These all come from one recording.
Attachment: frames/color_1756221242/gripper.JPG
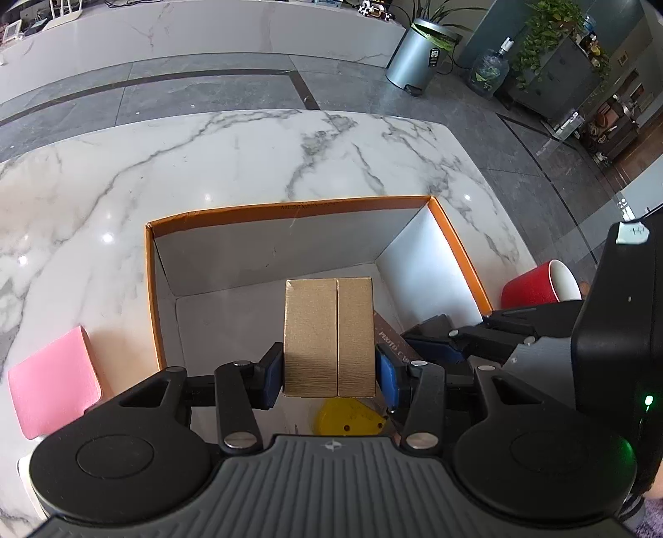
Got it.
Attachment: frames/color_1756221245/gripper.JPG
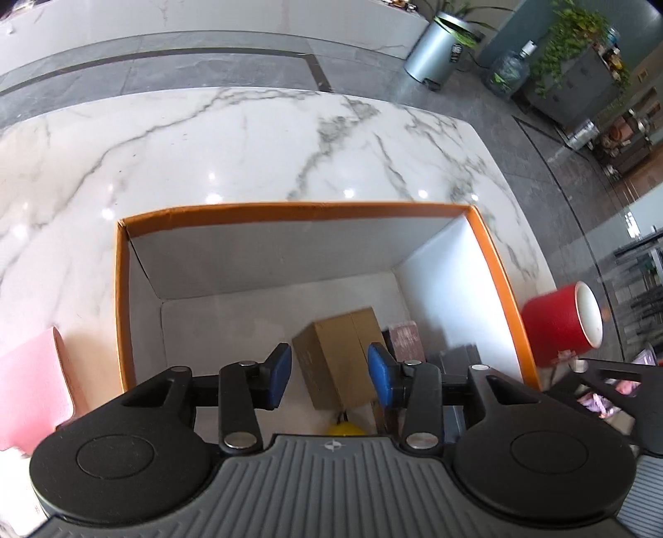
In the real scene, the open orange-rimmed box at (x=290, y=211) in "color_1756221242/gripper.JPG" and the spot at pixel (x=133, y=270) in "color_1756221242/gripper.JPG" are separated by 164 mm, point to point.
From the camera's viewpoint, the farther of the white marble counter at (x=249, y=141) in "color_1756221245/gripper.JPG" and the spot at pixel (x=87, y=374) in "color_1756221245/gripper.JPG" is the white marble counter at (x=249, y=141) in "color_1756221245/gripper.JPG".
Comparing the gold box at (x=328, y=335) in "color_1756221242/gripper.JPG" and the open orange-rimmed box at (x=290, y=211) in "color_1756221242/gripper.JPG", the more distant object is the open orange-rimmed box.
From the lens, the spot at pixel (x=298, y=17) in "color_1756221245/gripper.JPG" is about 1089 mm away.
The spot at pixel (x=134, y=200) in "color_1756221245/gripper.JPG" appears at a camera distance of 215 mm.
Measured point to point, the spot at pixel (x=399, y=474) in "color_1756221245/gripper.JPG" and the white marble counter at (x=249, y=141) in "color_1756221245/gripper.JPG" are 302 mm apart.
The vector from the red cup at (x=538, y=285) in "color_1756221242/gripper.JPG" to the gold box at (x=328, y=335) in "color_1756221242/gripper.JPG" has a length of 270 mm.
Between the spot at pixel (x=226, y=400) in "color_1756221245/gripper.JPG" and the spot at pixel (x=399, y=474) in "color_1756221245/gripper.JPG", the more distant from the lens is the spot at pixel (x=226, y=400) in "color_1756221245/gripper.JPG".
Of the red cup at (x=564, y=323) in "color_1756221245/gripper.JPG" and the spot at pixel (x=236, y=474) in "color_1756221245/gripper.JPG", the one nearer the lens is the spot at pixel (x=236, y=474) in "color_1756221245/gripper.JPG".
